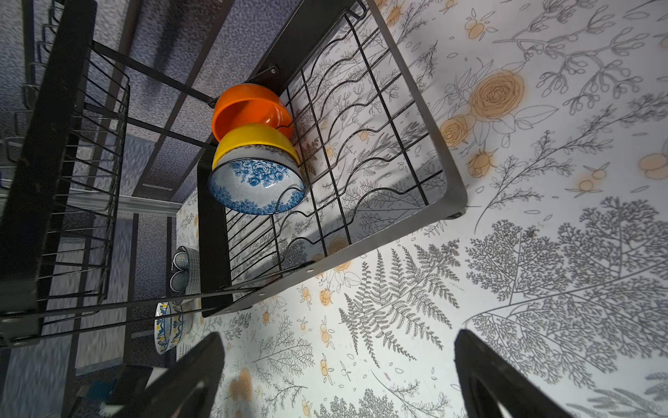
The spot at pixel (x=246, y=356) is how far from the camera?

40.3 cm.

is the spot at pixel (x=194, y=265) behind the spot at pixel (x=310, y=123) depth-wise

Yes.

What's the camera depth reading for the spot at pixel (x=609, y=273)?

14.9 cm.

